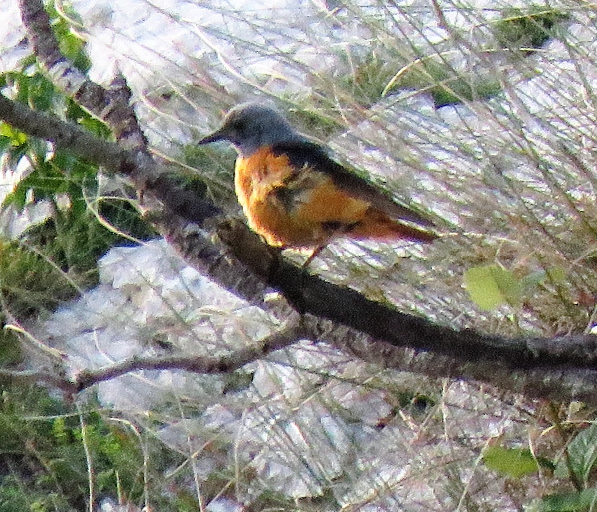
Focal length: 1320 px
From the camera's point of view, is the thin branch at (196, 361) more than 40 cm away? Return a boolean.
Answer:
true
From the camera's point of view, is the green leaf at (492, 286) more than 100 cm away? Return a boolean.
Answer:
false
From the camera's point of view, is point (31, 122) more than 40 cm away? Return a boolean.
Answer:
true
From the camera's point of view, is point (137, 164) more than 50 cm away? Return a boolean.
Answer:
true
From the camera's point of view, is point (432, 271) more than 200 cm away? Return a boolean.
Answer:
false
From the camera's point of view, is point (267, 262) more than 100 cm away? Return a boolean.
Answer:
false
